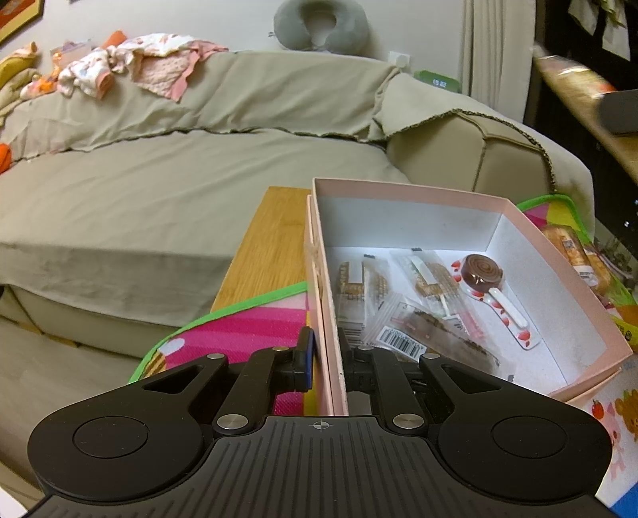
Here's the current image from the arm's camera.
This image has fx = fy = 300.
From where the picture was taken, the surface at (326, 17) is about 79.0 centimetres away.
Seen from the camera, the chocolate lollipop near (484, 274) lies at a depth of 23.9 centimetres.
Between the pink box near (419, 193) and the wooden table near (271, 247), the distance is 14.2 centimetres.
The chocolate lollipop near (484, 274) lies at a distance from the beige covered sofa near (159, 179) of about 59.1 centimetres.
